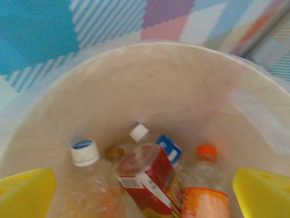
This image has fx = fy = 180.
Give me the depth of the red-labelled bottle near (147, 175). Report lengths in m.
0.220m
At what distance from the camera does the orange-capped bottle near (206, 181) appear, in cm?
24.7cm
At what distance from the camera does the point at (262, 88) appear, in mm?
177mm
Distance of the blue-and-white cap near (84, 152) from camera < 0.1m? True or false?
false
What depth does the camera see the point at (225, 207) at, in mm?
222mm
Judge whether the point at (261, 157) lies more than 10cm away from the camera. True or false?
true
